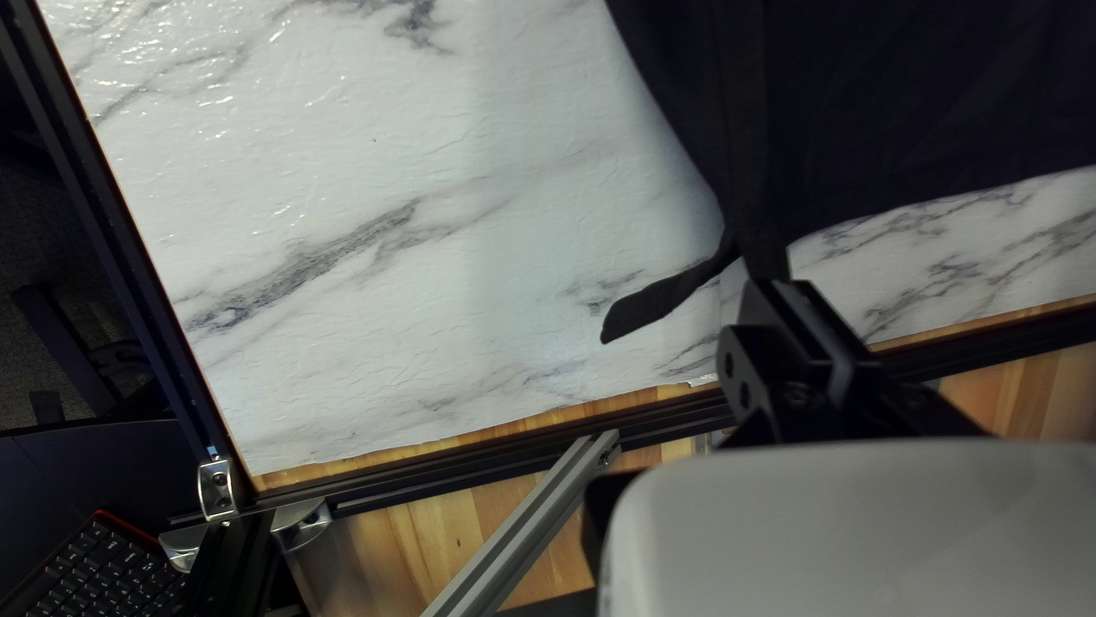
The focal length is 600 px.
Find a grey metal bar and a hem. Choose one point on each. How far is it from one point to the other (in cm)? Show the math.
Grey metal bar: at (526, 526), depth ≈ 32.4 cm
Hem: at (749, 216), depth ≈ 33.9 cm
Difference across the image ≈ 21.1 cm
Depth difference = 33.9 - 32.4 = 1.5 cm
Distance = √(difference across the image² + depth difference²) = √(21.1² + 1.5²) = 21.2 cm
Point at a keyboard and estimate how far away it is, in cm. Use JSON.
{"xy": [92, 572], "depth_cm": 58.5}
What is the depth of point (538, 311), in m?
0.358
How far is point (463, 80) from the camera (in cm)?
30.0
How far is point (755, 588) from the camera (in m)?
0.064
